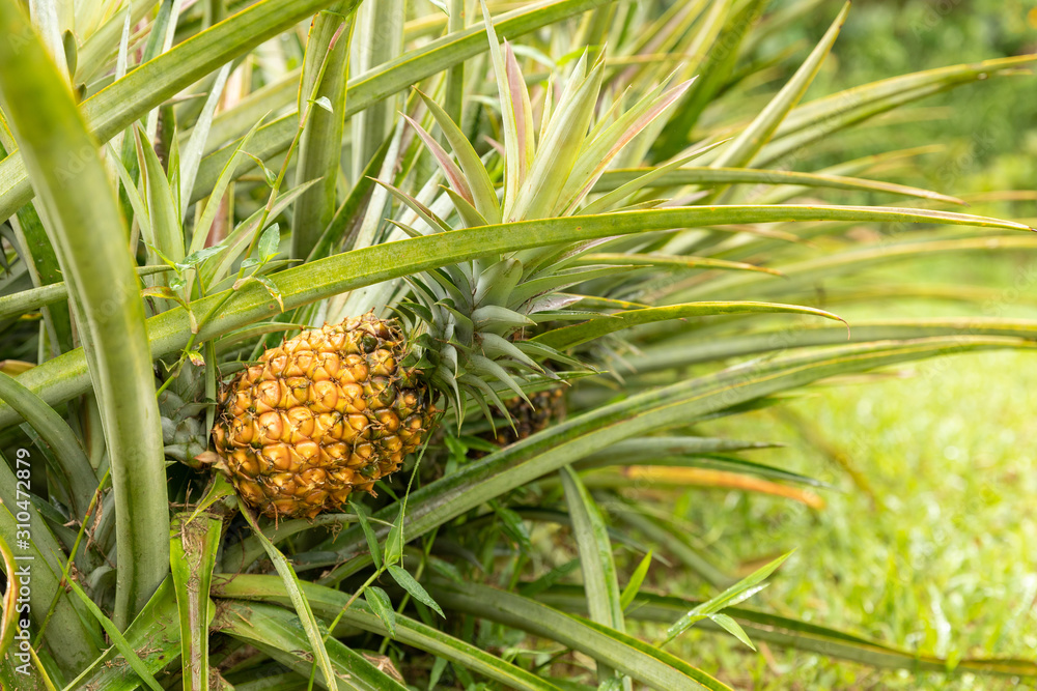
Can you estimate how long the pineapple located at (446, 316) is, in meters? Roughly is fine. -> Approximately 0.32 meters.
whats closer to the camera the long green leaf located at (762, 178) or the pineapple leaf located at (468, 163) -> The pineapple leaf.
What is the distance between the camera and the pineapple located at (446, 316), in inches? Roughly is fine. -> Approximately 19 inches.
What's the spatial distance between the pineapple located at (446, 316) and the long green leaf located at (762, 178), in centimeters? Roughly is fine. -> Approximately 25 centimeters.
